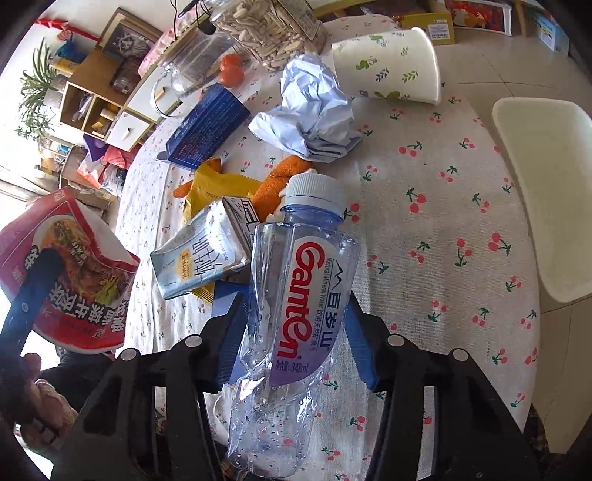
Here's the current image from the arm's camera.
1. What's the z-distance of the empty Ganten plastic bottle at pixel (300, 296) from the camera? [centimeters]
Its depth is about 8.7 centimetres.
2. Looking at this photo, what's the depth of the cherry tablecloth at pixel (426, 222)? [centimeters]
Estimated at 13.2 centimetres.
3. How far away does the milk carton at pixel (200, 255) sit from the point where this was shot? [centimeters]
Approximately 16.6 centimetres.
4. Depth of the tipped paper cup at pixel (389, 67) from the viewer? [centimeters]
It's 12.2 centimetres away.
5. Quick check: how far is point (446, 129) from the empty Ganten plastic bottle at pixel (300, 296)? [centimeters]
About 16.6 centimetres, straight-line.
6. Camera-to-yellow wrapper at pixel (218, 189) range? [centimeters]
Looks like 20.3 centimetres.
